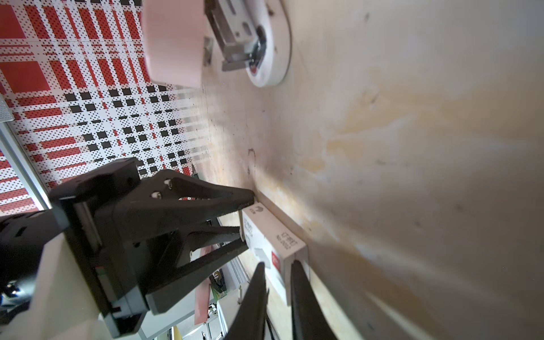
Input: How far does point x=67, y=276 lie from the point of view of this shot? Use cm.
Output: approximately 9.2 cm
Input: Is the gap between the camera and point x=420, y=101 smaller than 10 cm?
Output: yes
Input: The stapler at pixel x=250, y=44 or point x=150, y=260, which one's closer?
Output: the stapler at pixel x=250, y=44
